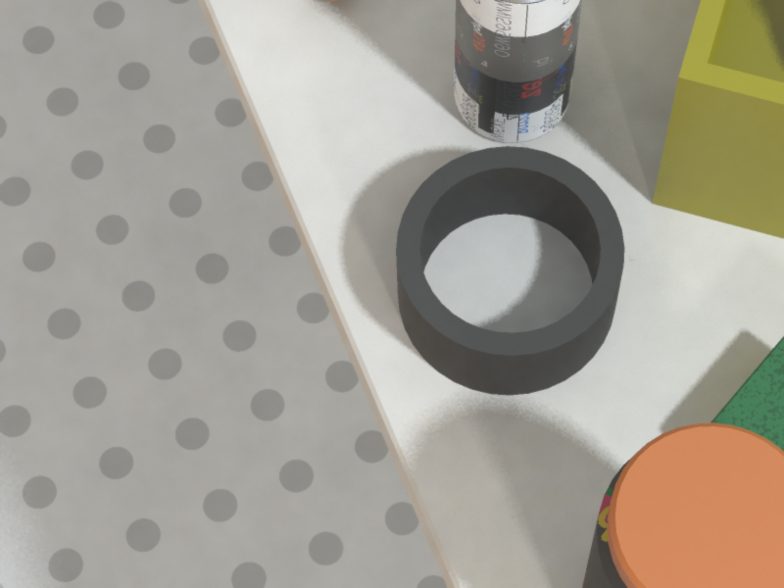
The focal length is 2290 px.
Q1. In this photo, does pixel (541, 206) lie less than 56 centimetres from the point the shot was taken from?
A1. No

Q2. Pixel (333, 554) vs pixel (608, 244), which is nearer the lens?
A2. pixel (608, 244)

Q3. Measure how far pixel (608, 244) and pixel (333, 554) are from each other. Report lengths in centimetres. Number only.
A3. 70.1

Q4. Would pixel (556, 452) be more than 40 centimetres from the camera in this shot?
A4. Yes

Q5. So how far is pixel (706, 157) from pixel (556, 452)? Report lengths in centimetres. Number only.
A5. 14.1

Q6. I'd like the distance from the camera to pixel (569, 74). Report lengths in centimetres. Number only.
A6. 100.3

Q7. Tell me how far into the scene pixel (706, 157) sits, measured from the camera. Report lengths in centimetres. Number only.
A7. 96.8

